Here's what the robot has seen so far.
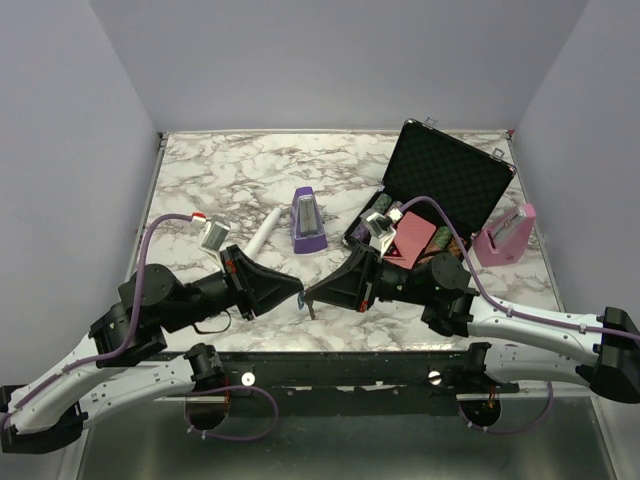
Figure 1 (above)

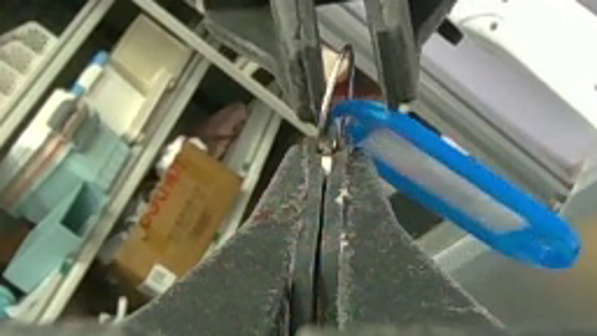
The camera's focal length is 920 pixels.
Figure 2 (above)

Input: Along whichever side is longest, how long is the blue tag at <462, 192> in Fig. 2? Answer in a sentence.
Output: I make the blue tag at <462, 192> in Fig. 2 about 4.9cm.
